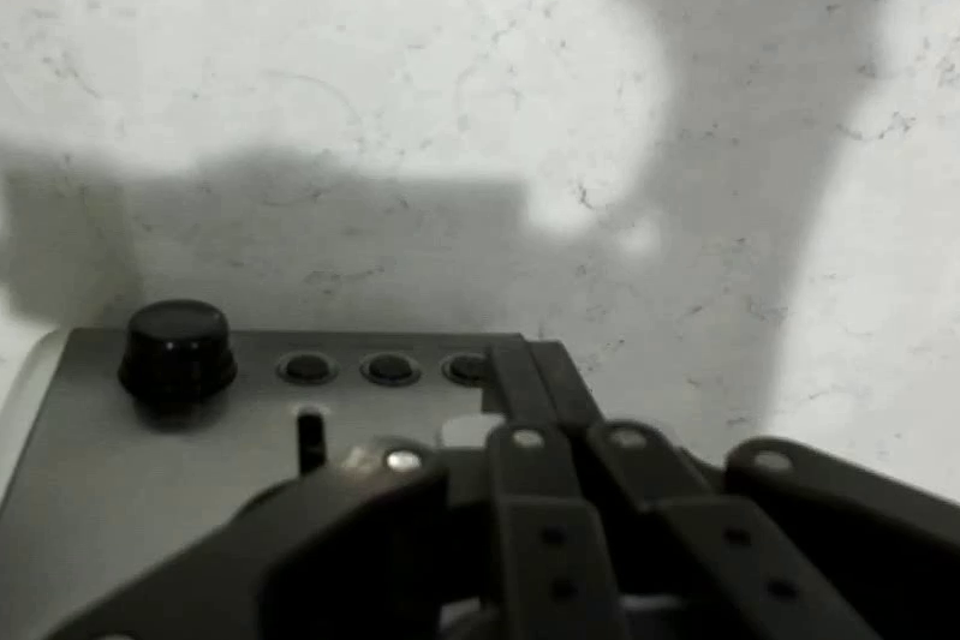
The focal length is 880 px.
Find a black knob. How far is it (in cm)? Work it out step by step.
Pixel: (174, 351)
Edges: (177, 300), (177, 411)
Apparent size = 411 − 300 = 111 px
Real size ≈ 2.8 cm
Depth = focal length × real size / apparent size = 880 × 2.8 / 111 = 22.2 cm
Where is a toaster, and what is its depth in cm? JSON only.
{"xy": [102, 495], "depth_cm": 18.7}
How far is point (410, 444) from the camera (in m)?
0.123
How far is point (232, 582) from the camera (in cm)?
9.6
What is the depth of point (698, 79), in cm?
25.6
